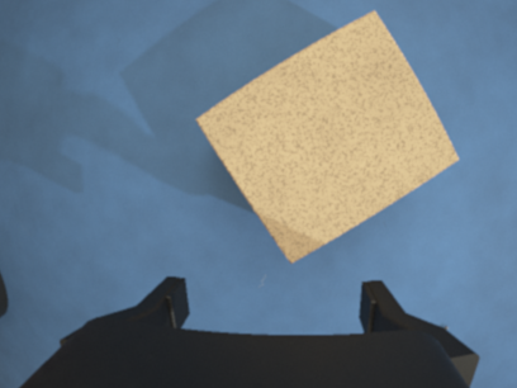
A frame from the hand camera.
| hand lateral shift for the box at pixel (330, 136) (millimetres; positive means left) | -24 |
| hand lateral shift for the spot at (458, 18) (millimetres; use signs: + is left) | -113 |
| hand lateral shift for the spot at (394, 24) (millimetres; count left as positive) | -69 |
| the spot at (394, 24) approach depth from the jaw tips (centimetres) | 6.4 |
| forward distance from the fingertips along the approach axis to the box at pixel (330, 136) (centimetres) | 1.5 |
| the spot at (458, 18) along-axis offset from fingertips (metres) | 0.063 |
